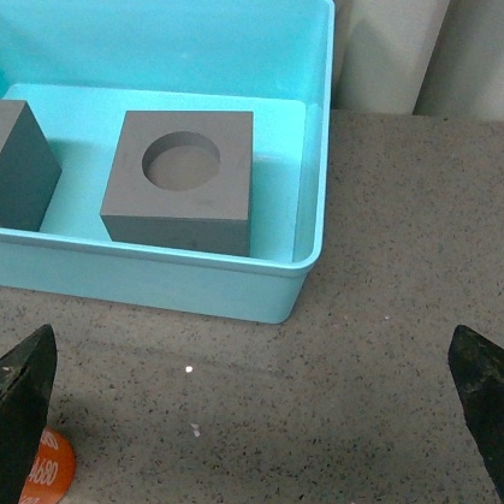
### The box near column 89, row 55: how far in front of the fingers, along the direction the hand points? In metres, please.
Approx. 0.385 m.

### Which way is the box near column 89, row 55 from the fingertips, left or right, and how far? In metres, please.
0.115 m left.

